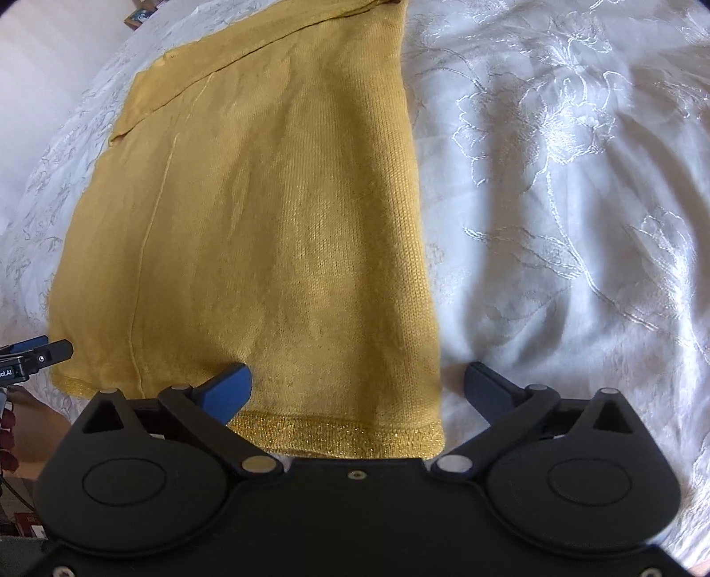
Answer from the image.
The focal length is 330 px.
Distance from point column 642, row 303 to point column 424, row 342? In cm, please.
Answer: 8.7 cm
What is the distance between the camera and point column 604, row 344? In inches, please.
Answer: 3.7 in
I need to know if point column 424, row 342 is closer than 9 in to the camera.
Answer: yes
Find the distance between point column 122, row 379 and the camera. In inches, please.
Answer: 7.0 in
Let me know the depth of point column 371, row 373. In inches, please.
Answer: 4.6 in
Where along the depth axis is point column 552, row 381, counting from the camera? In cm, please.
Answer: 10.1 cm
